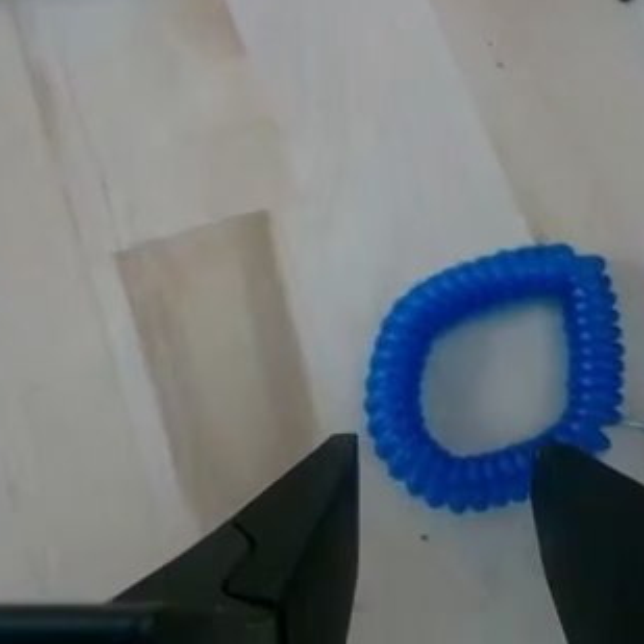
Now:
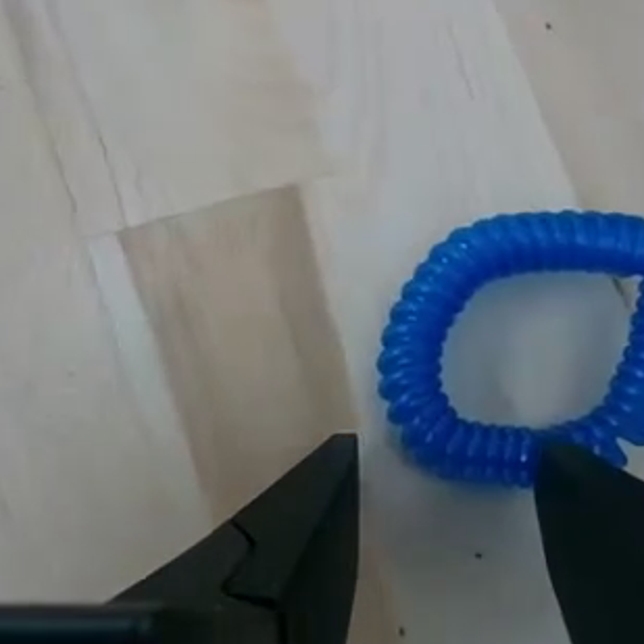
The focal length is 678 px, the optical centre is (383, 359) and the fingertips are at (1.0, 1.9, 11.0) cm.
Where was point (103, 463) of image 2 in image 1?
[97, 460]
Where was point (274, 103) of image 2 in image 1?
[248, 140]
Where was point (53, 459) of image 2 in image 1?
[56, 455]
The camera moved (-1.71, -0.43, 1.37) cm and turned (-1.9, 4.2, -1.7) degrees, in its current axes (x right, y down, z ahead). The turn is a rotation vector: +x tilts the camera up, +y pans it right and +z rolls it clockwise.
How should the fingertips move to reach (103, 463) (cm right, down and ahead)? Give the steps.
In image 1: (97, 460)
Lens distortion: small
Corrected for the turn = (97, 460) rotated by (1.9, -4.2, 1.7) degrees = (35, 431)
Disparity in x = 35 - 103 = -68 px
Pixels from centre = 35 - 383 = -348 px
Depth = (focal length × move right - pixels from centre × move ahead) / disparity = (678 × (-1.71) - (-348) × 1.37) / (-68) = (-1159.38 - (-476.76)) / (-68) = -682.62 / (-68) = 10.0 cm
Right of the camera = (x - centre x) × depth / focal length = (103 - 383) × 10.0 / 678 = -4.1 cm
Down from the camera = (y - centre y) × depth / focal length = (463 - 359) × 10.0 / 678 = 1.5 cm
Offset = (right, down, depth) - fingertips = (-4.1, 1.5, 10.0) - (1.0, 1.9, 11.0) = (-5.1, -0.4, -1.0) cm
Between the fingers? no
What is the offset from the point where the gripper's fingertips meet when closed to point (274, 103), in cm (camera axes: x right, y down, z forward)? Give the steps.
In image 1: (248, 140)
Lens distortion: small
Corrected for the turn = (248, 140) rotated by (1.9, -4.2, 1.7) degrees = (201, 106)
Disparity in x = 201 - 274 = -73 px
Pixels from centre = 201 - 383 = -182 px
Depth = (focal length × move right - pixels from centre × move ahead) / disparity = (678 × (-1.71) - (-182) × 1.37) / (-73) = (-1159.38 - (-249.34)) / (-73) = -910.04 / (-73) = 12.5 cm
Right of the camera = (x - centre x) × depth / focal length = (274 - 383) × 12.5 / 678 = -2.0 cm
Down from the camera = (y - centre y) × depth / focal length = (103 - 359) × 12.5 / 678 = -4.7 cm
Offset = (right, down, depth) - fingertips = (-2.0, -4.7, 12.5) - (1.0, 1.9, 11.0) = (-3.0, -6.6, 1.5) cm
Between the fingers? no
